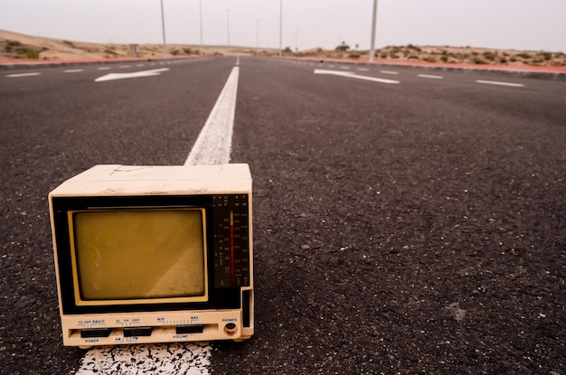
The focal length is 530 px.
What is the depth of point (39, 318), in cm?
47.4
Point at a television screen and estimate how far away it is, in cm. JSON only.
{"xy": [137, 256], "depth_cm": 43.4}
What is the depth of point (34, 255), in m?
0.573
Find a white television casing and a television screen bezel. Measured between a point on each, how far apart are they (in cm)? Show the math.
White television casing: pixel (148, 199), depth ≈ 41.3 cm
Television screen bezel: pixel (136, 204), depth ≈ 41.4 cm
Difference across the image ≈ 1.0 cm
Depth difference = 41.4 - 41.3 = 0.1 cm
Distance = √(difference across the image² + depth difference²) = √(1.0² + 0.1²) = 1.0 cm
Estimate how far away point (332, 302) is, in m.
0.504
